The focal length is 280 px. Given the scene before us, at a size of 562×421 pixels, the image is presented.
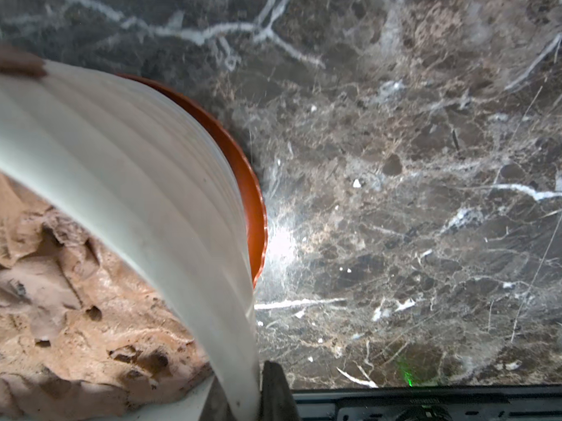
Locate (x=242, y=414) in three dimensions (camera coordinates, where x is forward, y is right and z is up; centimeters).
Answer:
(6.9, -1.0, -4.9)

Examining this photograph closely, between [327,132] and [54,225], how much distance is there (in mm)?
185

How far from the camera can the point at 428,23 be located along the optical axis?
20.5cm

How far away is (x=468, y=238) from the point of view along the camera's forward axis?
27.2 centimetres

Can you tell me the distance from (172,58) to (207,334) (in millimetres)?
187

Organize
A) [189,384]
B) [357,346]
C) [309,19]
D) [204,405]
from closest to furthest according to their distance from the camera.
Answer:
[204,405] → [189,384] → [309,19] → [357,346]

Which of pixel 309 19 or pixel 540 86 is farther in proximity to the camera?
pixel 540 86

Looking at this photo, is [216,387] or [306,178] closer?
[216,387]

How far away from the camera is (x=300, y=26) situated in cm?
19.3

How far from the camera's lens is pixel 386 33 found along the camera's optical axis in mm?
203

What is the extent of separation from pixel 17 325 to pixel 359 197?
0.24m

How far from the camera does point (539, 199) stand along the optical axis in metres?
0.27

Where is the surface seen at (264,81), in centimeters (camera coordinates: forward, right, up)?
(20.2, -1.3, 8.7)

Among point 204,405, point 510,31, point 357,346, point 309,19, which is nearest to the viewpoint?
point 204,405

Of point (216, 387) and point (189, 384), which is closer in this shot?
point (216, 387)

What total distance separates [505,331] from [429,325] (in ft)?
0.27

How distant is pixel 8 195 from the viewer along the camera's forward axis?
4.40 inches

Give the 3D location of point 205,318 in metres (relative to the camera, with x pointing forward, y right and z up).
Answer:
(0.063, -0.018, -0.024)

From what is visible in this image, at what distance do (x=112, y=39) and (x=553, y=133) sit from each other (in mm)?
335

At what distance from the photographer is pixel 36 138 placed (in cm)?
4.9

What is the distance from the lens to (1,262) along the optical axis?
4.55 inches

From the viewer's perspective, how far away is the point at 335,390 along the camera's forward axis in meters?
0.33

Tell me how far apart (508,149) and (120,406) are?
32.2 centimetres
